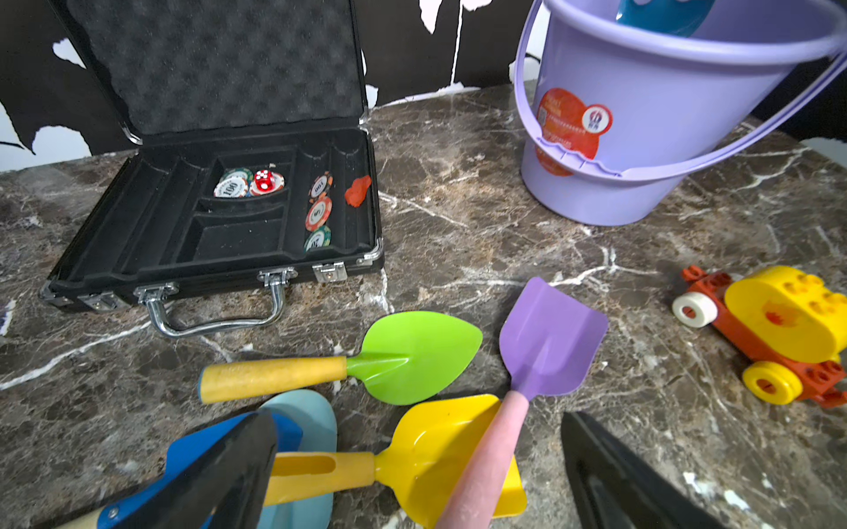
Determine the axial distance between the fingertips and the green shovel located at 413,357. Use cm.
Counting only the direction the gripper points, the green shovel located at 413,357 is ahead of the jaw tips by 12.7cm.

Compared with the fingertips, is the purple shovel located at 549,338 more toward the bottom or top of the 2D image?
The purple shovel located at 549,338 is closer to the top edge than the fingertips.

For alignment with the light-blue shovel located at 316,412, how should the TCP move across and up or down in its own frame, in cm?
To line the gripper up with the light-blue shovel located at 316,412 in its own frame, it should move 7.4cm to the left and 10.7cm down.

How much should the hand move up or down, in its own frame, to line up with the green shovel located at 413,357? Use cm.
The up/down offset of the green shovel located at 413,357 from the tool axis, in the gripper's own frame, is 9.8cm down.

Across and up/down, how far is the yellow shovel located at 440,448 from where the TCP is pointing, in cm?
In its own frame, the gripper should go toward the yellow shovel located at 440,448 by 1.8cm to the right and 12.7cm down.

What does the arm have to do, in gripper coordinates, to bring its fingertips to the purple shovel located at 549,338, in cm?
Measured from the fingertips in gripper coordinates, the purple shovel located at 549,338 lies 11.6cm to the right, 8.8cm down and 13.7cm forward.

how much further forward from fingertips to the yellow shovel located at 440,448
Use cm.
Ignoring sideways offset, the yellow shovel located at 440,448 is ahead of the fingertips along the approach axis by 7.1cm.

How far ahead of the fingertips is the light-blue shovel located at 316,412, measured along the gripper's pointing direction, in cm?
Along where the gripper points, the separation between its tips and the light-blue shovel located at 316,412 is 8.4cm.

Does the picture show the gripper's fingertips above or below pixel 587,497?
In the picture, the gripper's fingertips are above pixel 587,497.

